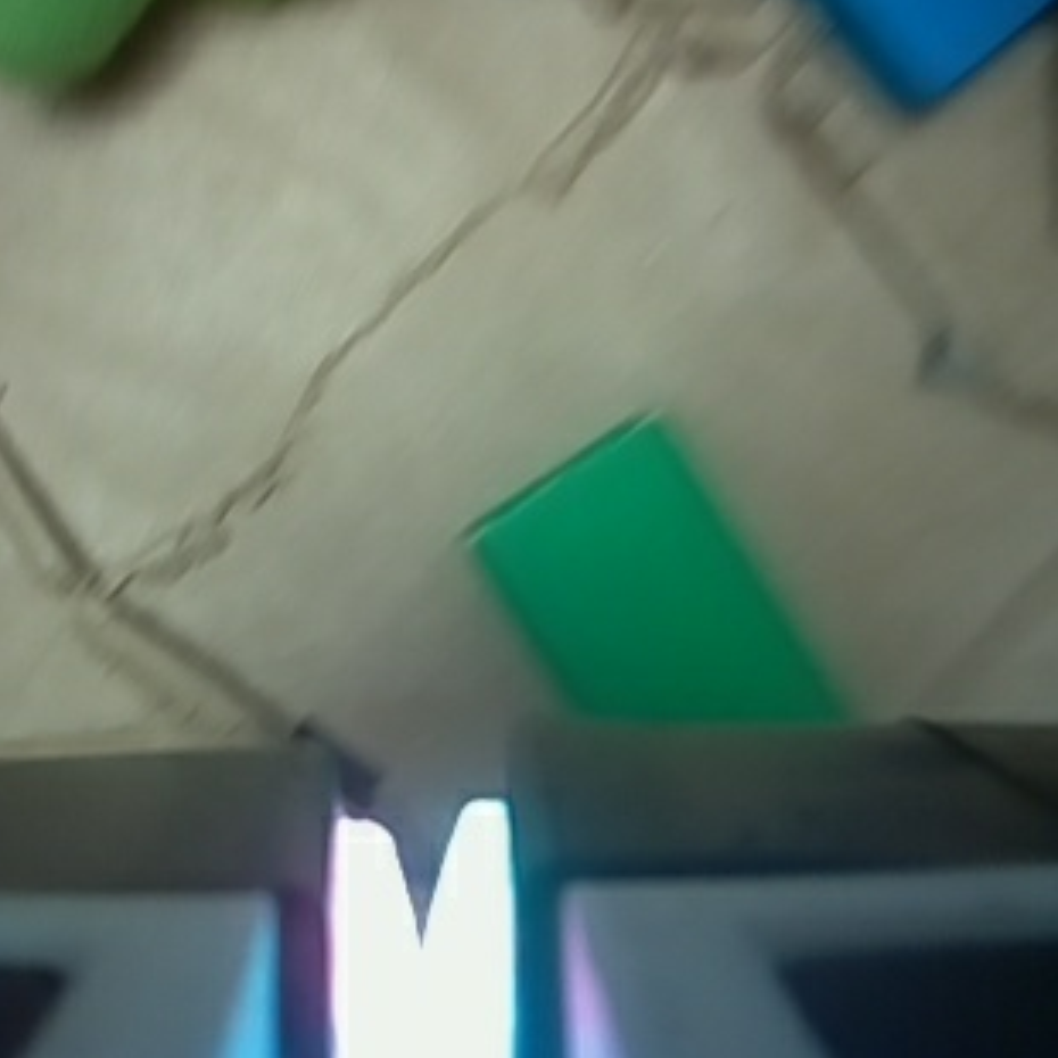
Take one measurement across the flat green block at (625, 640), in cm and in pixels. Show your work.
True size ≈ 3.0 cm
Edge pixels: (557, 685), (752, 558)
Size in the image = √((752 − 557)² + (685 − 558)²) = 233 px
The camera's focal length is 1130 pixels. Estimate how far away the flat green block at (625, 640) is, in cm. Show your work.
Depth = focal length × true size ÷ size in the image = 1130 × 3.0 ÷ 233 = 14.5 cm
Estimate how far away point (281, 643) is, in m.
0.159
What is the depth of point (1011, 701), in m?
0.156
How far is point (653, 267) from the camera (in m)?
0.157
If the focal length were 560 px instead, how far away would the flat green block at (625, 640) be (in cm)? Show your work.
Depth = focal length × true size ÷ size in the image = 560 × 3.0 ÷ 233 = 7.2 cm
